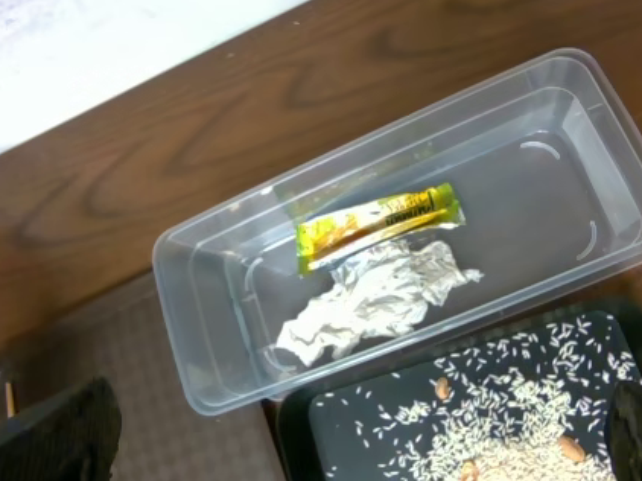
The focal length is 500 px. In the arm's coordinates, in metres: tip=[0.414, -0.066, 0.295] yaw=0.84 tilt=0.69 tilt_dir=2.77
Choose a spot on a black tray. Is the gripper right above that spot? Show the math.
Black tray: pixel (371, 379)
Spot straight below the gripper: (466, 367)
Gap right in the image: about -0.074 m
Gap up in the image: about -0.010 m
Image right, in the arm's axes = (cos(yaw), sin(yaw)) = (cos(0.84), sin(0.84)) = (0.667, 0.745)
Image up, in the arm's axes = (-sin(yaw), cos(yaw)) = (-0.745, 0.667)
Move = gap right * image right + gap up * image up = -0.074 * (0.667, 0.745) + (-0.010) * (-0.745, 0.667) = (-0.042, -0.062) m
Goal = tip + move = (0.414, -0.066) + (-0.042, -0.062) = (0.372, -0.128) m
Distance to move = sqrt((-0.042)^2 + (-0.062)^2) = 0.075 m
Lined up (within 0.02 m)? 0.075 >= 0.02, so no
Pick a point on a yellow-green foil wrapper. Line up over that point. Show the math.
Yellow-green foil wrapper: pixel (346, 230)
Spot straight below the gripper: (466, 367)
Gap right in the image: about -0.088 m
Gap up in the image: about 0.105 m
Image right, in the arm's axes = (cos(yaw), sin(yaw)) = (cos(0.84), sin(0.84)) = (0.667, 0.745)
Image up, in the arm's axes = (-sin(yaw), cos(yaw)) = (-0.745, 0.667)
Move = gap right * image right + gap up * image up = -0.088 * (0.667, 0.745) + 0.105 * (-0.745, 0.667) = (-0.137, 0.004) m
Goal = tip + move = (0.414, -0.066) + (-0.137, 0.004) = (0.277, -0.062) m
Distance to move = sqrt((-0.137)^2 + 0.004^2) = 0.137 m
Lined up before moving (within 0.02 m)? 0.137 >= 0.02, so no
